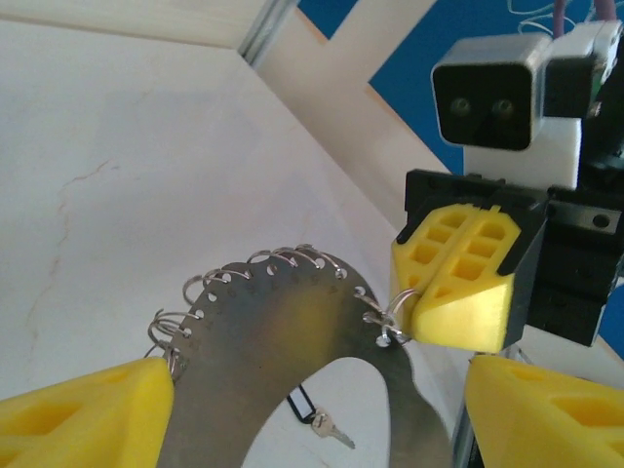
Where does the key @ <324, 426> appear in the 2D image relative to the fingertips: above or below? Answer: below
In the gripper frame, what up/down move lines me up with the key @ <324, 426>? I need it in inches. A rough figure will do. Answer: 10 inches down
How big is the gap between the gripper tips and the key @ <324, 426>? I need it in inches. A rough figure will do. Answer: 12 inches
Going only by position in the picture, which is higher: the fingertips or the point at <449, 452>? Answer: the fingertips
